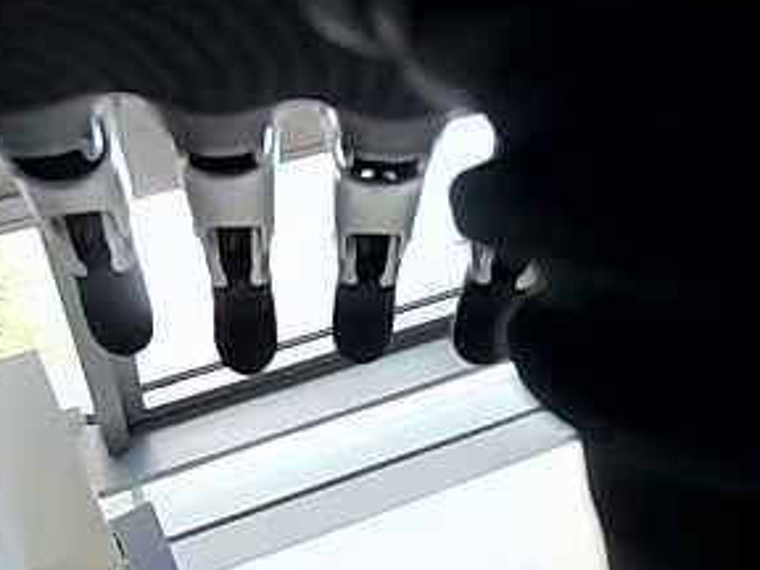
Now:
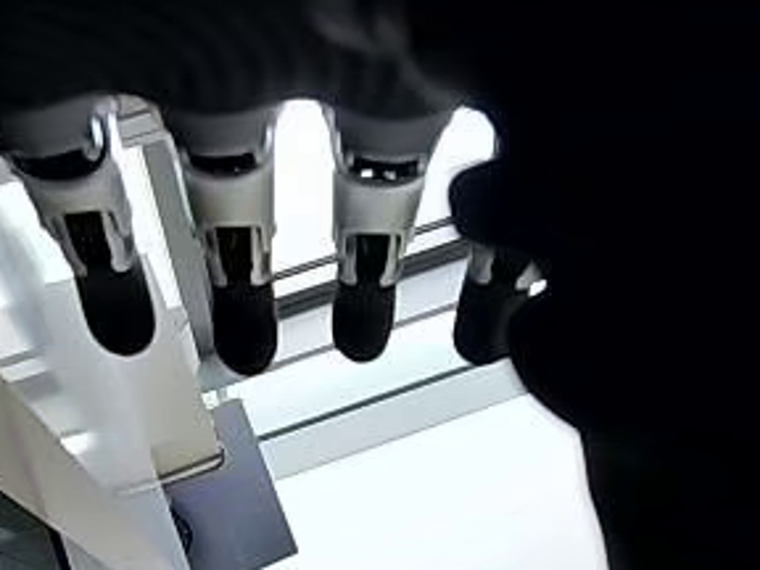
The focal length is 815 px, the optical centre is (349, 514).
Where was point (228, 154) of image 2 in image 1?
on the gripper
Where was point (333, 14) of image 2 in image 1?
on the gripper
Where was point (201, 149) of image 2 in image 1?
on the gripper
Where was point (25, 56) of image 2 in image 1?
on the gripper
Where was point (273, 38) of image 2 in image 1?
on the gripper
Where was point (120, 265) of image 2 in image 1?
on the gripper
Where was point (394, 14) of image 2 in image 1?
on the gripper
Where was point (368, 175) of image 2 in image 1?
on the gripper
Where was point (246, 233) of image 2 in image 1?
on the gripper
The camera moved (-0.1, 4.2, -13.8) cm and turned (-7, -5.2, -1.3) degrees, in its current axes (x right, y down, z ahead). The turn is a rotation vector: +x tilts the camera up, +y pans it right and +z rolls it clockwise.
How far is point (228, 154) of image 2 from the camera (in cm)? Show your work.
Match in image 1: it moves with the camera, so can't triangulate
Depth by eye ~ 11.8 cm
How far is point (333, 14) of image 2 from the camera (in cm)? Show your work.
Match in image 1: it moves with the camera, so can't triangulate
Depth by eye ~ 7.8 cm
